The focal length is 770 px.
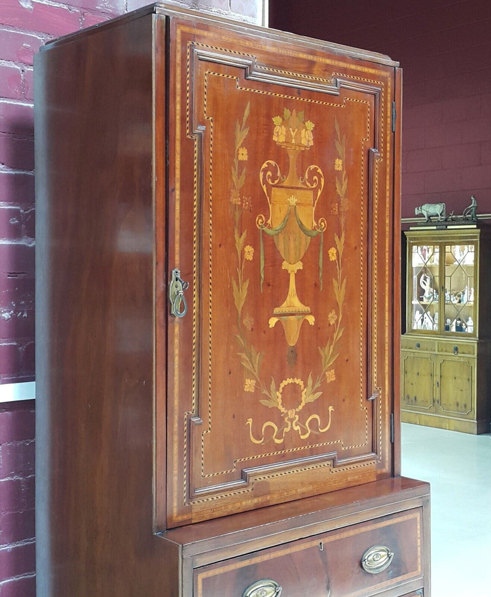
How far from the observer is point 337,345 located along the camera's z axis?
203 centimetres

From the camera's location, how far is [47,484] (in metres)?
2.03

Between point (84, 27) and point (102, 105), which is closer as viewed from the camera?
point (102, 105)

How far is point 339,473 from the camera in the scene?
6.73 ft

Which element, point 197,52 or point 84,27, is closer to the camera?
point 197,52

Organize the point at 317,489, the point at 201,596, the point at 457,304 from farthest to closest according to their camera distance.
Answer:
the point at 457,304 → the point at 317,489 → the point at 201,596

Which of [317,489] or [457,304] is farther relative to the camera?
[457,304]

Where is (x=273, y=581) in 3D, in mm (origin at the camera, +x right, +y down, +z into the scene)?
(65, 658, 1784)

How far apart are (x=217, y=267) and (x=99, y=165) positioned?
0.37m

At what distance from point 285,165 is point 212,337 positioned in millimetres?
467

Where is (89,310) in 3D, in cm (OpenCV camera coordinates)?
(-38, 3, 186)

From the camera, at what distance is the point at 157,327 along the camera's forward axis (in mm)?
1685

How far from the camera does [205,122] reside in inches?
68.6

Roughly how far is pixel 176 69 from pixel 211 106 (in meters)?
0.12

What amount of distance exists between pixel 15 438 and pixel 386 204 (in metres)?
1.20

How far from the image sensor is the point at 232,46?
69.8 inches

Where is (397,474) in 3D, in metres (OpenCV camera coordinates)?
(0.43, 0.50, 2.19)

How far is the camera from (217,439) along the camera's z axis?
1.80 metres

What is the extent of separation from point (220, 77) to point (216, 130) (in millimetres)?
122

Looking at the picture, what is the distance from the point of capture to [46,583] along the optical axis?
205 cm

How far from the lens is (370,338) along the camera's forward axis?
2.11m

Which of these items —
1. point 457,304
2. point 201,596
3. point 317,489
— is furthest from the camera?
point 457,304

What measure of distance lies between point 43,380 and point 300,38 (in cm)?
109
